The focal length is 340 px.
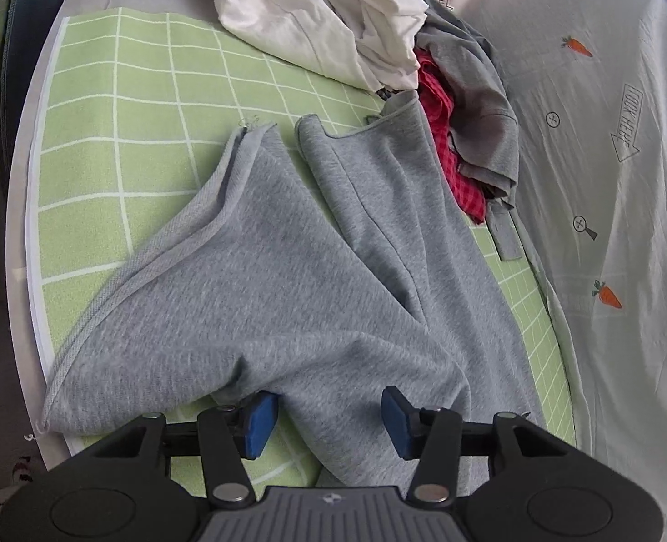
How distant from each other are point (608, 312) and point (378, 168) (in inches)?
19.89

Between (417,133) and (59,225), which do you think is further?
(417,133)

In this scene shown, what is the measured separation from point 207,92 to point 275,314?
0.175m

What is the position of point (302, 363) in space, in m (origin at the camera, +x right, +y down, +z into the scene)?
(-0.013, 0.039, 0.139)

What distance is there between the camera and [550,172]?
0.493m

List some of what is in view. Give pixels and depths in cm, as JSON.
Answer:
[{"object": "white garment", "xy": [313, 23], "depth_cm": 26.8}, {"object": "grey shorts", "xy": [285, 273], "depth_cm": 16.0}, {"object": "green checked mat", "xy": [118, 118], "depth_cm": 15.5}]

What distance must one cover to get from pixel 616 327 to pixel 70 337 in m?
0.707

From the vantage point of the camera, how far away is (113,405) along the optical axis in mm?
96

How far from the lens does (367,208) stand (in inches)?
9.85

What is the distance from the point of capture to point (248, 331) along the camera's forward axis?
14.1 cm

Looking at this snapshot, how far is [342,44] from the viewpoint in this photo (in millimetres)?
280

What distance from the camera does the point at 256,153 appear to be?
0.172m

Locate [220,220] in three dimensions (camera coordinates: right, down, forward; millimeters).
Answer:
(-51, -24, 148)

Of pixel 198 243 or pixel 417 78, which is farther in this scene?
pixel 417 78

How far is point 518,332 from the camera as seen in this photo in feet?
1.192

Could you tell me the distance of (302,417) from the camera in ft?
0.444

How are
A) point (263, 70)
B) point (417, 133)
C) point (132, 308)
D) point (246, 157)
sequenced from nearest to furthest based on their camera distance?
point (132, 308), point (246, 157), point (263, 70), point (417, 133)

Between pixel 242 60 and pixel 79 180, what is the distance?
0.610 ft
